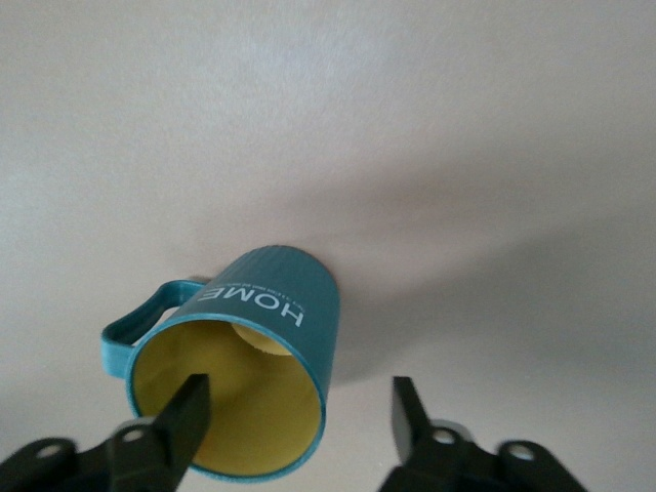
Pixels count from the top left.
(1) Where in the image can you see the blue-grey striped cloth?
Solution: Not visible
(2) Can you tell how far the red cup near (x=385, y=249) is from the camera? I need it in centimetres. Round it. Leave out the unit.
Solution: Not found
(3) what depth is the scale near (x=97, y=160) at
I need it in centimetres. Round it. Leave out the unit.
Solution: No scale in this image
(4) Is the spot at (x=425, y=450) out past 20 centimetres from the camera?
Solution: No
(5) Point to the cup, then give the depth in centimetres.
Solution: (x=277, y=297), 17 centimetres
